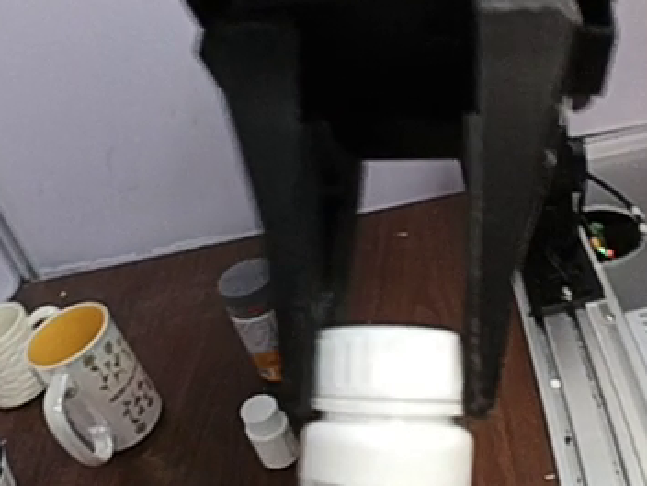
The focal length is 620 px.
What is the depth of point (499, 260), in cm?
10.7
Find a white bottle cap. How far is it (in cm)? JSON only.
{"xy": [377, 370], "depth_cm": 10.4}
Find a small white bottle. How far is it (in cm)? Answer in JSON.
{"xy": [385, 472], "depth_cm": 9.7}
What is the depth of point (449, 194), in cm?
74.0
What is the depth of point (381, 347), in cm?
10.6
